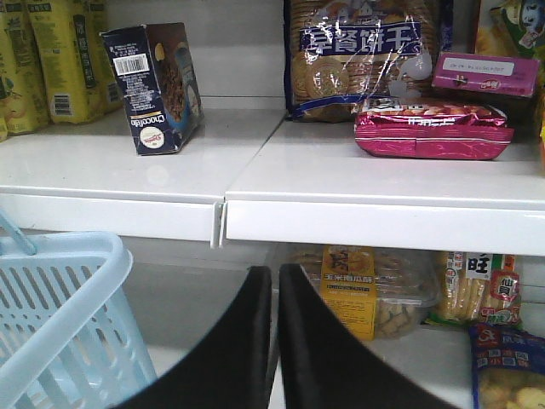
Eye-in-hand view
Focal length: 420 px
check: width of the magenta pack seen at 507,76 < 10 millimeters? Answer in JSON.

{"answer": false}

